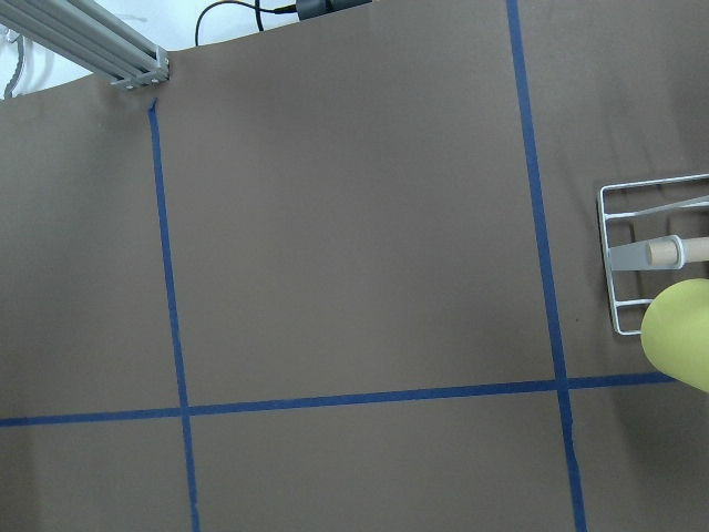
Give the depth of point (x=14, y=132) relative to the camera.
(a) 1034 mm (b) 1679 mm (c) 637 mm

(c) 637 mm

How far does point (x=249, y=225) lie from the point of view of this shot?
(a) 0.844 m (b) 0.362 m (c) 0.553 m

(c) 0.553 m

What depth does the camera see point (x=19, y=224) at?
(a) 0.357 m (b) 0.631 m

(b) 0.631 m

